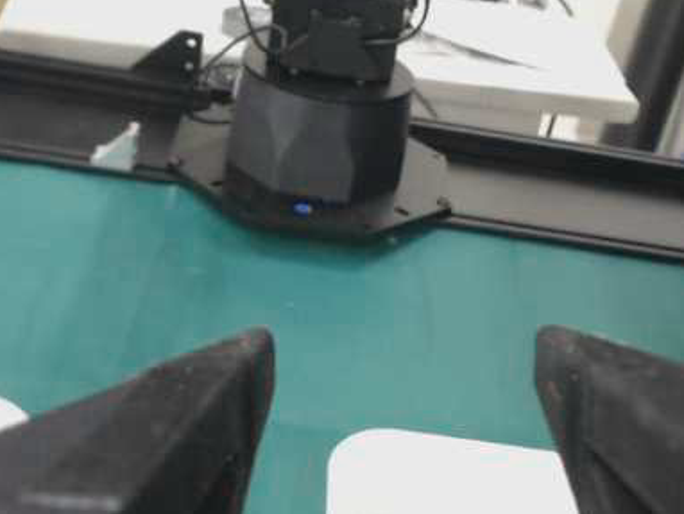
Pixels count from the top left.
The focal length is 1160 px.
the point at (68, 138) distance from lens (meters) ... 0.907
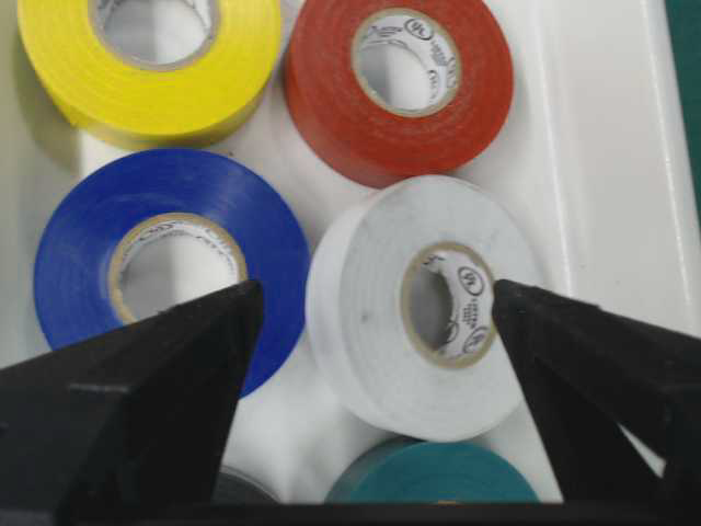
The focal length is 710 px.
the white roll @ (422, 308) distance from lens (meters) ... 0.230
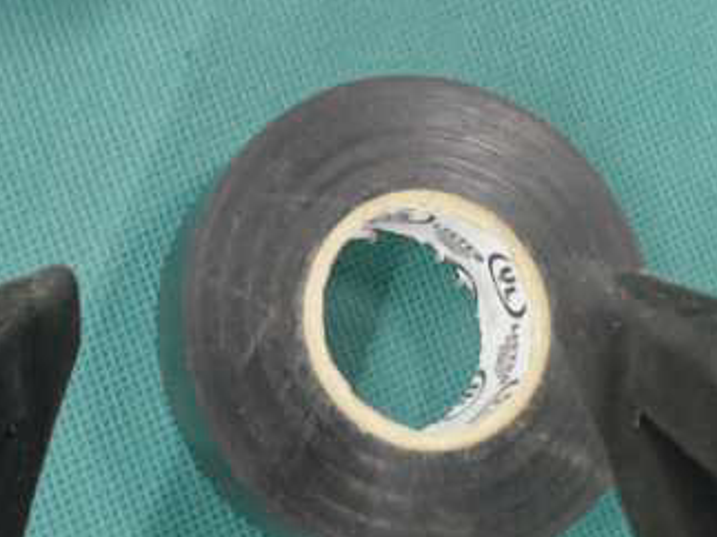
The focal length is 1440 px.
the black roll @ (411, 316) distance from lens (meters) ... 0.220
